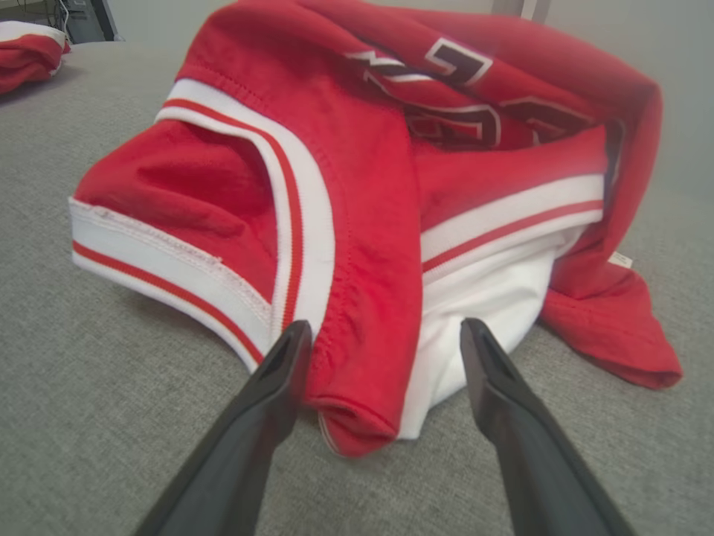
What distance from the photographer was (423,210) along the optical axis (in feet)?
0.422

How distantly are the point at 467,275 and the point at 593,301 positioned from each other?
6.0 cm

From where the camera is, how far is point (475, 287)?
12.8 centimetres

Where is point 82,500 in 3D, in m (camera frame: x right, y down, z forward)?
(-0.080, 0.068, 0.104)

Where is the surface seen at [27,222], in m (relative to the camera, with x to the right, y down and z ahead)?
(-0.167, -0.023, 0.193)

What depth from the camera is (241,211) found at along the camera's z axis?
141 millimetres

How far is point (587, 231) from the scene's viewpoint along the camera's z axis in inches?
5.41

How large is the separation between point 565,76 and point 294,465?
158mm

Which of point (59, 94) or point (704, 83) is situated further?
point (704, 83)

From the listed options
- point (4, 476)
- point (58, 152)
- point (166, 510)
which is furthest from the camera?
point (58, 152)

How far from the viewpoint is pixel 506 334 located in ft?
0.406

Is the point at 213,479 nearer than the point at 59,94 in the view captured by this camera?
Yes

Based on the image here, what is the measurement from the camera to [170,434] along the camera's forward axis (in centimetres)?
11.6

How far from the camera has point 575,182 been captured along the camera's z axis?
0.418ft

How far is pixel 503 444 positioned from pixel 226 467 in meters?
0.054

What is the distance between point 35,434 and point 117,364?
31 millimetres

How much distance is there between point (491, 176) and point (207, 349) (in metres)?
0.121

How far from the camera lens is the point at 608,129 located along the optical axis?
5.18 inches

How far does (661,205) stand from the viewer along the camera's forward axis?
0.764 feet

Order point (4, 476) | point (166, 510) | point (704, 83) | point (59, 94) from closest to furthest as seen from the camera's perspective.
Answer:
point (166, 510) → point (4, 476) → point (59, 94) → point (704, 83)

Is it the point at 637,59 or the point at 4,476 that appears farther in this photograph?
the point at 637,59

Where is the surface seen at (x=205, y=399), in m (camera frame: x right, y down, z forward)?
(-0.051, 0.044, 0.123)

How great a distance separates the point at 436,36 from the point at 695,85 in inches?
19.53
